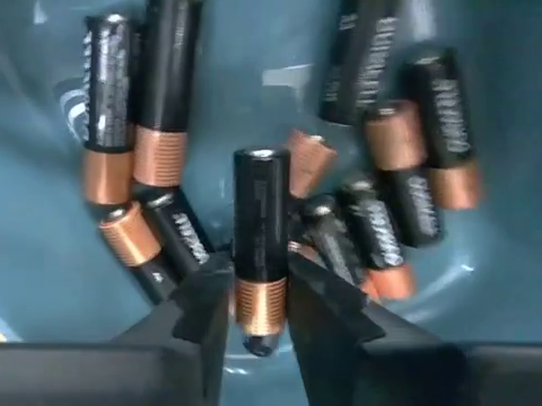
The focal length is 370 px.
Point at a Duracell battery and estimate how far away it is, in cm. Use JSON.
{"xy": [431, 72], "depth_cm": 9.8}
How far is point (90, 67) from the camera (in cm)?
9.3
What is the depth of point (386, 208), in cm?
11.4
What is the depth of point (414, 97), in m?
0.10
